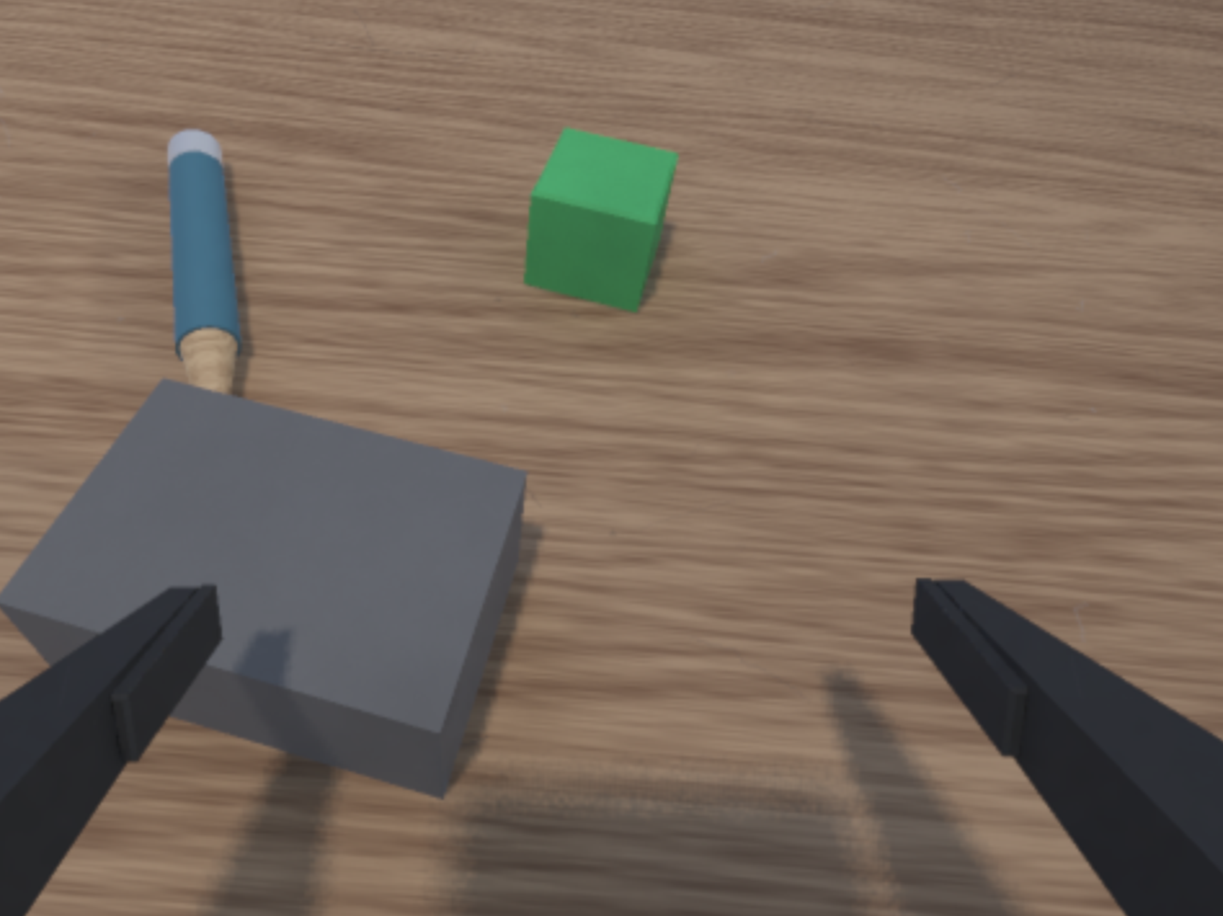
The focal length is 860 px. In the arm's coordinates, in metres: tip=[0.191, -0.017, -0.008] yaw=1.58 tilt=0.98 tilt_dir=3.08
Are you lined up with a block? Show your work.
Block: pixel (298, 571)
Spot straight below the gripper: (532, 764)
Error right in the image ≈ -0.042 m
Error up in the image ≈ 0.019 m
Image right, in the arm's axes = (cos(yaw), sin(yaw)) = (cos(1.58), sin(1.58)) = (-0.009, 1.000)
Image up, in the arm's axes = (-sin(yaw), cos(yaw)) = (-1.000, -0.009)
Move = error right × image right + error up × image up = -0.042 × (-0.009, 1.000) + 0.019 × (-1.000, -0.009) = (-0.019, -0.042) m
New position = tip + move = (0.191, -0.017) + (-0.019, -0.042) = (0.172, -0.059) m
Distance to move = √((-0.019)² + (-0.042)²) = 0.046 m
Lined up (within 0.02 m)? 0.046 ≥ 0.02, so no
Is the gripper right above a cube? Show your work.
Cube: pixel (597, 218)
Spot straight below the gripper: (532, 764)
Error right in the image ≈ 0.014 m
Error up in the image ≈ 0.127 m
Image right, in the arm's axes = (cos(yaw), sin(yaw)) = (cos(1.58), sin(1.58)) = (-0.009, 1.000)
Image up, in the arm's axes = (-sin(yaw), cos(yaw)) = (-1.000, -0.009)
Move = error right × image right + error up × image up = 0.014 × (-0.009, 1.000) + 0.127 × (-1.000, -0.009) = (-0.127, 0.013) m
New position = tip + move = (0.191, -0.017) + (-0.127, 0.013) = (0.064, -0.004) m
Distance to move = √((-0.127)² + 0.013²) = 0.128 m
Lined up (within 0.02 m)? 0.128 ≥ 0.02, so no
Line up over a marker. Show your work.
Marker: pixel (202, 261)
Spot straight below the gripper: (532, 764)
Error right in the image ≈ -0.088 m
Error up in the image ≈ 0.118 m
Image right, in the arm's axes = (cos(yaw), sin(yaw)) = (cos(1.58), sin(1.58)) = (-0.009, 1.000)
Image up, in the arm's axes = (-sin(yaw), cos(yaw)) = (-1.000, -0.009)
Move = error right × image right + error up × image up = -0.088 × (-0.009, 1.000) + 0.118 × (-1.000, -0.009) = (-0.117, -0.089) m
New position = tip + move = (0.191, -0.017) + (-0.117, -0.089) = (0.074, -0.106) m
Distance to move = √((-0.117)² + (-0.089)²) = 0.147 m
Already lined up (within 0.02 m)? 0.147 ≥ 0.02, so no
